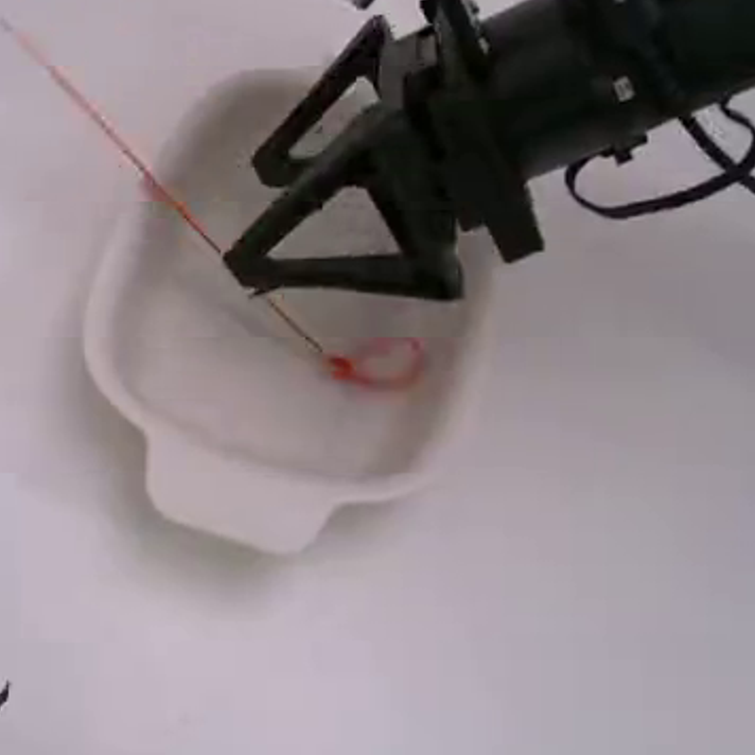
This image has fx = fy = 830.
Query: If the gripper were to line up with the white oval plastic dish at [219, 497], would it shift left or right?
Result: left
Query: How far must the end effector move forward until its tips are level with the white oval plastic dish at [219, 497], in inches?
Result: about 5.2 inches
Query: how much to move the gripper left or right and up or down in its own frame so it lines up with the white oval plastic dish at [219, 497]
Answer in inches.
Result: 1.9 inches left / 4.1 inches down
